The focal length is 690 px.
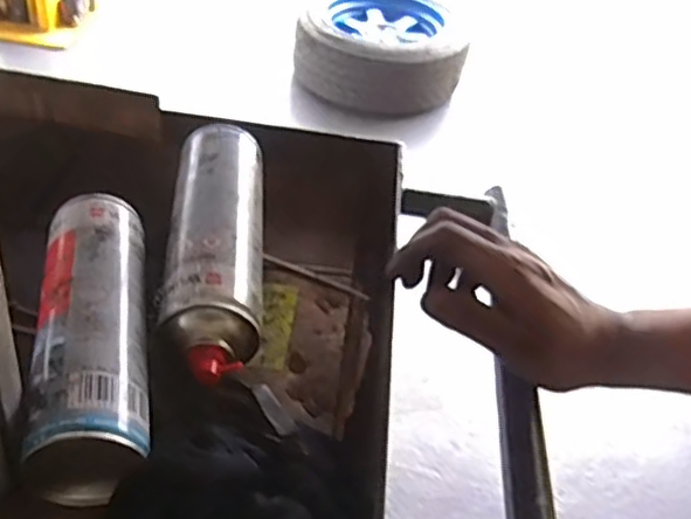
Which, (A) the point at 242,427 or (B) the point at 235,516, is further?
(A) the point at 242,427

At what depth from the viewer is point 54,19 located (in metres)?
2.304

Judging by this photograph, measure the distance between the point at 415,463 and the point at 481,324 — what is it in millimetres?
965

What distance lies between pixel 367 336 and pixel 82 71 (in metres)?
2.274

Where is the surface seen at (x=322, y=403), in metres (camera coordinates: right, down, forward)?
(-0.015, 0.088, 0.422)

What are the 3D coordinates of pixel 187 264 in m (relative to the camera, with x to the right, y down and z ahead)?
(-0.097, 0.003, 0.413)

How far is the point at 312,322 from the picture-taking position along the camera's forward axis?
47.3 centimetres

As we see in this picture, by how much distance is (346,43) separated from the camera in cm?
211.7

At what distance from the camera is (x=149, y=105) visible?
23.11 inches

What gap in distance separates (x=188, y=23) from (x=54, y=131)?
6.966 feet

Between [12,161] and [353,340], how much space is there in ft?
1.119

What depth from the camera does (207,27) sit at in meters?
2.559

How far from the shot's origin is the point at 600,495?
4.440 ft

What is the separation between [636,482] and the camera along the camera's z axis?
1.385 meters

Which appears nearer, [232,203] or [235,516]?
[235,516]

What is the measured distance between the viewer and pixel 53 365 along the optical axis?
0.342 metres

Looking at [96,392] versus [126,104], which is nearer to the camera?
[96,392]

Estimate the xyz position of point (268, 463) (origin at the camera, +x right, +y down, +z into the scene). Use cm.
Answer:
(-4.1, 10.9, 36.2)

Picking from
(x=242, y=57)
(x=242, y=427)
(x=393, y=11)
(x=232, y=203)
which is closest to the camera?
(x=242, y=427)

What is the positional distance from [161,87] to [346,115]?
0.819 meters

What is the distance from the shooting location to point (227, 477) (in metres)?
0.350

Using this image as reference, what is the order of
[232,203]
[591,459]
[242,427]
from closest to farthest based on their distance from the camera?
[242,427] → [232,203] → [591,459]

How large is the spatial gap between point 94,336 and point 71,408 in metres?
0.049
